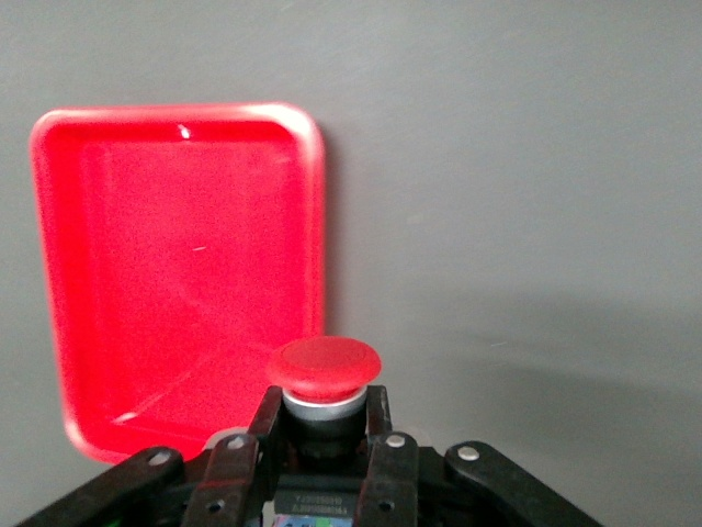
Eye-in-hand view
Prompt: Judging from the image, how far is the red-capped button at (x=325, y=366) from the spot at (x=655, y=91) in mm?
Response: 286 mm

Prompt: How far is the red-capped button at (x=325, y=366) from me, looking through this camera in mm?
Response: 142 mm

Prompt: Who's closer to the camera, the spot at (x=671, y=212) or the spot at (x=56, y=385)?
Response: the spot at (x=671, y=212)

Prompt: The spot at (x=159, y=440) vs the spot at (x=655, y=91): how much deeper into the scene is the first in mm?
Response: 147 mm

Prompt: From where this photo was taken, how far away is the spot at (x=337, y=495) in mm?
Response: 128 mm

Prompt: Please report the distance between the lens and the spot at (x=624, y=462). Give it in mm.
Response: 324 mm

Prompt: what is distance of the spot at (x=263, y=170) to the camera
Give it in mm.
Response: 348 mm

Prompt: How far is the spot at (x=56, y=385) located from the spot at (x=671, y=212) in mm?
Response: 586 mm

